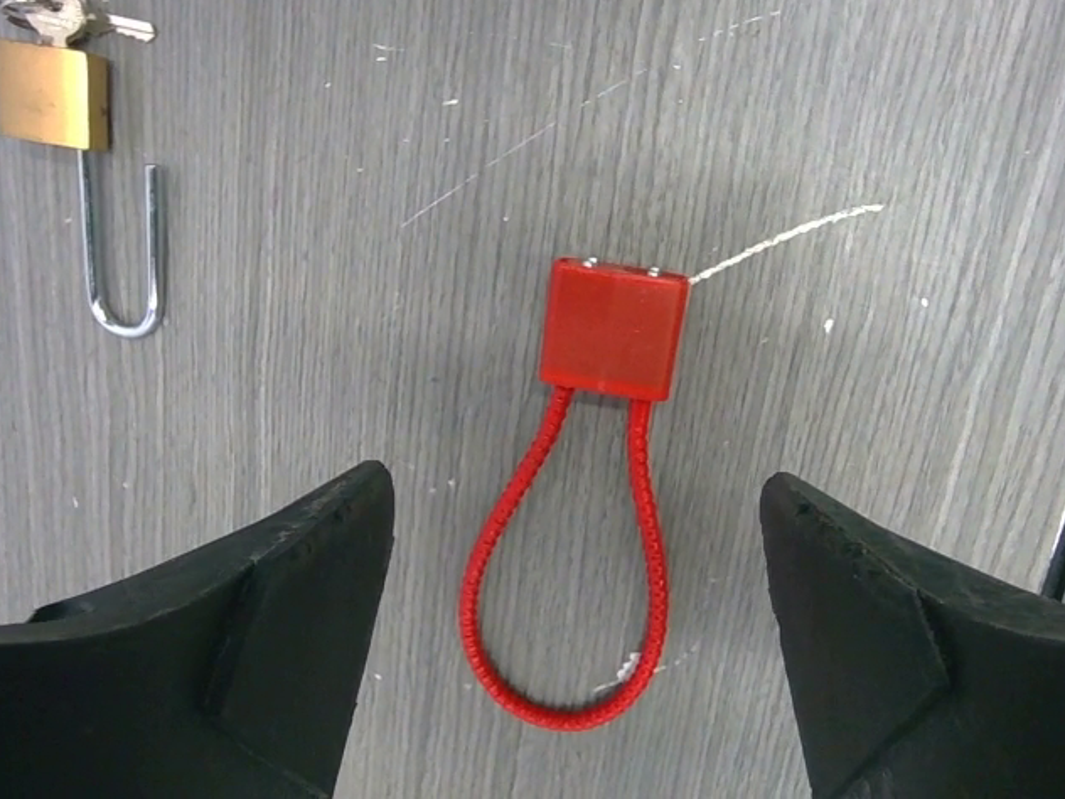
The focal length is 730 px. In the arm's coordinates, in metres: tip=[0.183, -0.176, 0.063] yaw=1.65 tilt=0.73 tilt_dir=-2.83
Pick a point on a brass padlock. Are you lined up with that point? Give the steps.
Brass padlock: at (51, 81)
Going straight down, the gripper lands at: (614, 433)
Offset right in the image ≈ -0.153 m
Offset up in the image ≈ 0.095 m
Image right, in the arm's axes = (cos(yaw), sin(yaw)) = (cos(1.65), sin(1.65)) = (-0.079, 0.997)
Image up, in the arm's axes = (-sin(yaw), cos(yaw)) = (-0.997, -0.079)
Move = offset right × image right + offset up × image up = -0.153 × (-0.079, 0.997) + 0.095 × (-0.997, -0.079) = (-0.083, -0.160) m
New position = tip + move = (0.183, -0.176) + (-0.083, -0.160) = (0.100, -0.336) m
Length of the move = √((-0.083)² + (-0.160)²) = 0.180 m
Lined up (within 0.02 m)? 0.180 ≥ 0.02, so no
